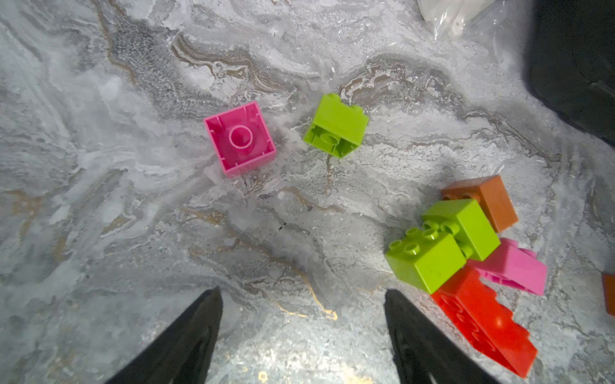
1. Which way should you move, and how far in each direction, so you point directly at the lime brick @ (458,218), in centimetres?
Right: 9.6 centimetres, up: 0.9 centimetres
2. Straight-line distance, gripper fingertips to the magenta brick @ (244,146), in centimetres?
8.6 centimetres
3. How far ahead along the tool axis is the lime brick @ (458,218) from the TCP, in centimetres?
4.7 centimetres
